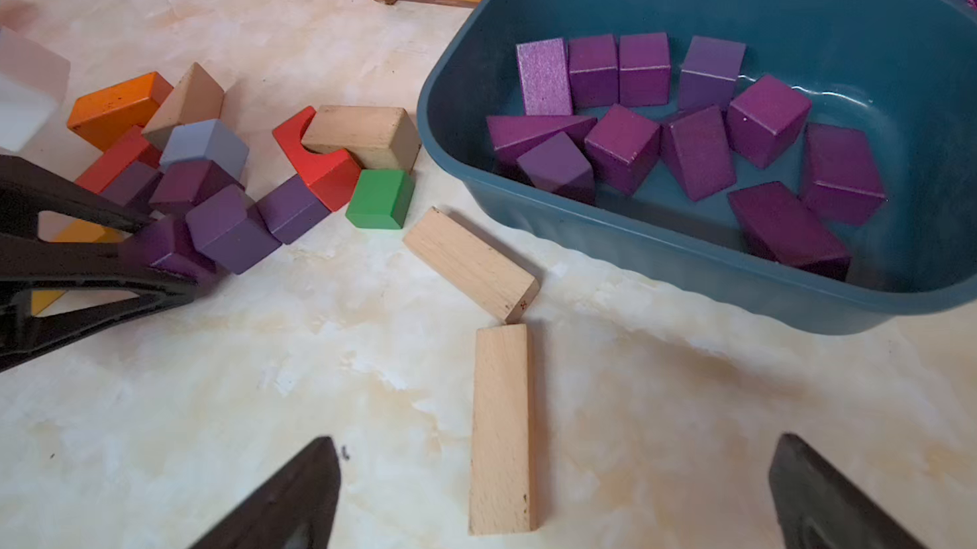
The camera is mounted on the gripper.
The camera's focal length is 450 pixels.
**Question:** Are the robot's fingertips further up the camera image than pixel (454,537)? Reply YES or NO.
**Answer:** YES

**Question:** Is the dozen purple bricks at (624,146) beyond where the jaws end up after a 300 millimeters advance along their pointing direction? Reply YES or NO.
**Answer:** NO

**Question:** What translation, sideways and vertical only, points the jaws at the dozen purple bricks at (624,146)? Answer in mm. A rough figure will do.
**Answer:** 36 millimeters to the right / 12 millimeters up

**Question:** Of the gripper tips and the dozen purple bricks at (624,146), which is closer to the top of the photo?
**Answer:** the dozen purple bricks at (624,146)

